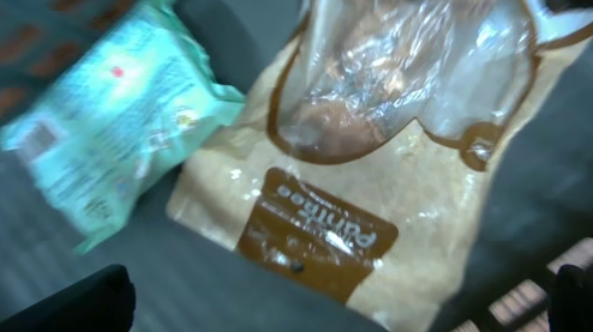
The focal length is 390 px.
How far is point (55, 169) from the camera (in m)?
0.194
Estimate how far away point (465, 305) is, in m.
0.204
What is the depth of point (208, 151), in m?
0.204
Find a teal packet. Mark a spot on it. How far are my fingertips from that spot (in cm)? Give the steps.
Where the fingertips would meet: pixel (319, 288), depth ≈ 9.5 cm
Teal packet: pixel (127, 113), depth ≈ 18.5 cm
Ahead = object depth − fingertip depth = 18.5 − 9.5 = 9.0 cm
Right of the fingertips ≈ -9.2 cm
Down from the fingertips ≈ -5.2 cm
Straight-line distance = √(ahead² + right² + down²) = √(9.0² + (-9.2)² + (-5.2)²) = 13.9 cm
